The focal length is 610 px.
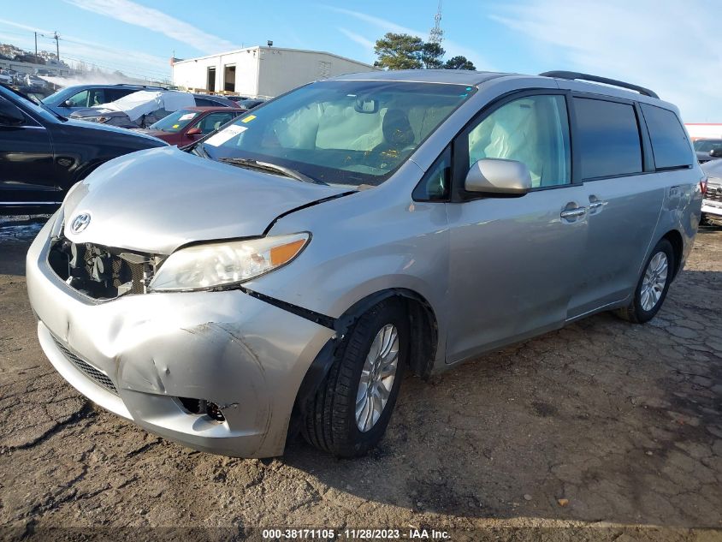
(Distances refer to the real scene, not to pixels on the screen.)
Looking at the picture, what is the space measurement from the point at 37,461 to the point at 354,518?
4.23ft

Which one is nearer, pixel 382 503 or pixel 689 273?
pixel 382 503

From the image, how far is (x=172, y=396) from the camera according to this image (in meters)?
2.12

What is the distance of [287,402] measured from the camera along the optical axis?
2.20m

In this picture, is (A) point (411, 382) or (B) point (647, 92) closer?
(A) point (411, 382)

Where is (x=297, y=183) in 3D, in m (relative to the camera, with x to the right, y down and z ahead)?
(-0.27, -0.37, 2.56)

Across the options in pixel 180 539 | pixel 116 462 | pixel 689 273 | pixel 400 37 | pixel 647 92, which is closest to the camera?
pixel 180 539

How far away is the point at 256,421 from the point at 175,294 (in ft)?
1.75

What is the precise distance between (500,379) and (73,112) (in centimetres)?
1298

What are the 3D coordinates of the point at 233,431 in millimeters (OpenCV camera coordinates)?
(-458, 573, 2170)

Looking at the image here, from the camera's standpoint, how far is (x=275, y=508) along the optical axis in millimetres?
2301

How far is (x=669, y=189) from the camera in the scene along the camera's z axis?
4552 millimetres

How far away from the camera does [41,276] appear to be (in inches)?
103

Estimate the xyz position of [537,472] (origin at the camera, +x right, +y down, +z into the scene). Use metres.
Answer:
(0.80, 0.91, 2.74)

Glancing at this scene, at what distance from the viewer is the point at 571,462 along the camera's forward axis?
9.36 feet

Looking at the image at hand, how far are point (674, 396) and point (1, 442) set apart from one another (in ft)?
11.9

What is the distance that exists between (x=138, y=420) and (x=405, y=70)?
2595mm

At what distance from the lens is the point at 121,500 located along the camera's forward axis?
226 centimetres

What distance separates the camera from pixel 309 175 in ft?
9.09

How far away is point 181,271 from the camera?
217 cm

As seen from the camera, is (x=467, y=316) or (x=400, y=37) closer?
(x=467, y=316)

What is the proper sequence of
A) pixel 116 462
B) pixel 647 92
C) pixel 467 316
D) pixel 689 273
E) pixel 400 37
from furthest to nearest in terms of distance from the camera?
pixel 400 37 > pixel 689 273 > pixel 647 92 > pixel 467 316 > pixel 116 462

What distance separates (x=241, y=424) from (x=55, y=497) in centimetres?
76
